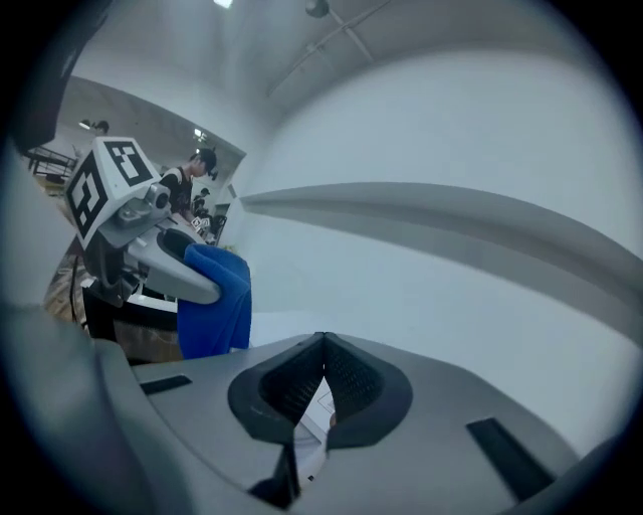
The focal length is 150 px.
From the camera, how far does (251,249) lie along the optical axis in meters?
1.482

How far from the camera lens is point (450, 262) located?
15.81 inches

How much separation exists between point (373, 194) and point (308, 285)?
1.769 ft

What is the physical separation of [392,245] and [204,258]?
571 mm

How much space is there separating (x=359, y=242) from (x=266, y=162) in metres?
1.631

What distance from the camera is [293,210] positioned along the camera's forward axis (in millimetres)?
1110

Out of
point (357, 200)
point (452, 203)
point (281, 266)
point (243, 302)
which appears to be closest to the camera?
point (243, 302)

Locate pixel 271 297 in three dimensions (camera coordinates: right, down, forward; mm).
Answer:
(-363, 279, 1010)

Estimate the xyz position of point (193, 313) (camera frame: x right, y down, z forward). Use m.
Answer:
(-0.142, 0.061, 0.130)

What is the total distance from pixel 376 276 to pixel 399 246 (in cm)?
14.1

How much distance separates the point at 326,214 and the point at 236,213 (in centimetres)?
179.9

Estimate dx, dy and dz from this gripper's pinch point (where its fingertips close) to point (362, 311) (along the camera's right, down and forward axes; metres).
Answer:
(0.157, 0.158, 0.458)

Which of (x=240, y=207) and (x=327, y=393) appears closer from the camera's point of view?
(x=327, y=393)

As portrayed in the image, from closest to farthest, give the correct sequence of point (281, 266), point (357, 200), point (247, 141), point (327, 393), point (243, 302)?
point (243, 302) → point (327, 393) → point (357, 200) → point (281, 266) → point (247, 141)

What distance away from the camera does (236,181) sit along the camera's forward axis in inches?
75.02

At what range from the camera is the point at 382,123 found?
0.525 meters

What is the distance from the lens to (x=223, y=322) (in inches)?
5.57

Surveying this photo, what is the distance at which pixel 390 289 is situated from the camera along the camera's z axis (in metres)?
0.516

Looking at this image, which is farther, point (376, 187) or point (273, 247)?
point (273, 247)

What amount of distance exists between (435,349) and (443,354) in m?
0.030

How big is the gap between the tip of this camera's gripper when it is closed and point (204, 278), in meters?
0.120

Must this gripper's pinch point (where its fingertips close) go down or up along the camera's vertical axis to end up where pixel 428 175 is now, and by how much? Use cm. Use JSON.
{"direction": "up", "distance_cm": 28.9}

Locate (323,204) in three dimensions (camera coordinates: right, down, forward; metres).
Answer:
(-0.004, -0.322, 0.894)

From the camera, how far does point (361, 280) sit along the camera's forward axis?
0.604 meters

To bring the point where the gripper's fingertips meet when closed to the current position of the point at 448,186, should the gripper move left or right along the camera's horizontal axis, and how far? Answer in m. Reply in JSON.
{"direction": "right", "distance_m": 0.340}

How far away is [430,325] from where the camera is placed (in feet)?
1.296

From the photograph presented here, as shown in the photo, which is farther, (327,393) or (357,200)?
(357,200)
